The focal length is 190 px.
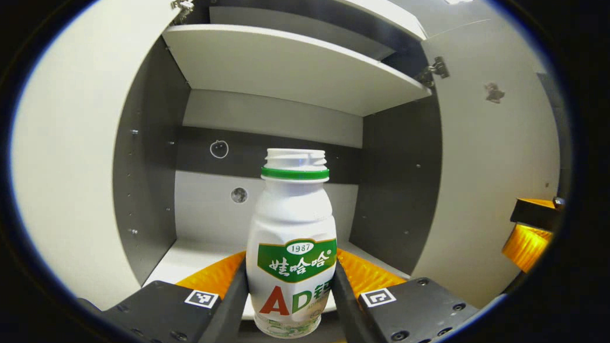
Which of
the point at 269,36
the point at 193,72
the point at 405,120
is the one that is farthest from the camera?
the point at 405,120

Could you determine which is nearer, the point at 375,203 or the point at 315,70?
the point at 315,70

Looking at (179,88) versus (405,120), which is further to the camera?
(405,120)

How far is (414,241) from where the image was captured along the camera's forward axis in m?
0.320

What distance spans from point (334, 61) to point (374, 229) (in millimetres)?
449

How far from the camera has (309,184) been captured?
0.314 ft

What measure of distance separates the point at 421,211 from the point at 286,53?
0.413 metres

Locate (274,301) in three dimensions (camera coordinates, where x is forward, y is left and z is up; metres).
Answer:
(0.091, 0.016, -0.094)

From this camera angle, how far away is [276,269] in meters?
0.089

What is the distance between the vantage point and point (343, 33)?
1.081 ft

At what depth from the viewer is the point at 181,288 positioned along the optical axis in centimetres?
6.3

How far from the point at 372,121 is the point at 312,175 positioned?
48.3cm

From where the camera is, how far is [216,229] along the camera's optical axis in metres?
0.408

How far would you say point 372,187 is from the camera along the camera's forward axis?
19.13 inches

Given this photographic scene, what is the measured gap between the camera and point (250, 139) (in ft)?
1.392

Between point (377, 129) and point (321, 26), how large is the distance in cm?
34.2

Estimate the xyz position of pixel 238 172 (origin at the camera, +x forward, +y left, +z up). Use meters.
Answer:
(0.418, 0.156, -0.004)

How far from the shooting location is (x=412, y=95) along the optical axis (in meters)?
0.334

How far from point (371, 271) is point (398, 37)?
1.662 feet

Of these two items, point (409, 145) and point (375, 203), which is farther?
point (375, 203)

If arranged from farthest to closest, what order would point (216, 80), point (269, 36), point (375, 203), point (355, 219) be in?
point (355, 219), point (375, 203), point (216, 80), point (269, 36)

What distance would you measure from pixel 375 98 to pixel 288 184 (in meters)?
0.403

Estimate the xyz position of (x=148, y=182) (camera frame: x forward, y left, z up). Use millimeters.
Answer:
(227, 253, -24)
